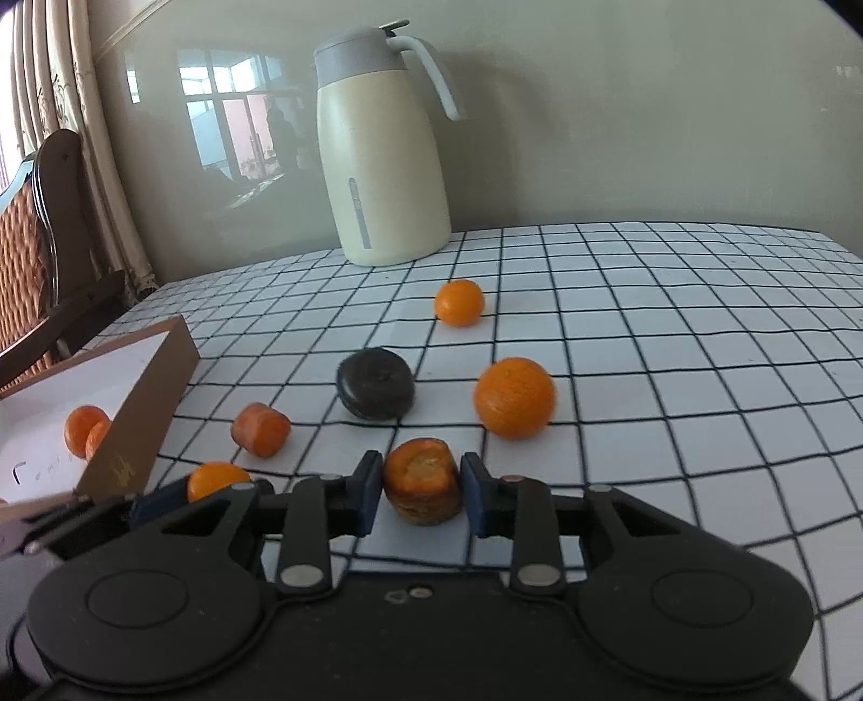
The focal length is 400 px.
How far is the dark round fruit at pixel column 372, row 380 to the cream thermos jug at pixel column 378, row 152?

278 millimetres

What does the dark round fruit measure across?

42 millimetres

Which sits in front relative to the camera, the dark round fruit or the cream thermos jug?

the dark round fruit

What distance is the box from the camera at?

314 millimetres

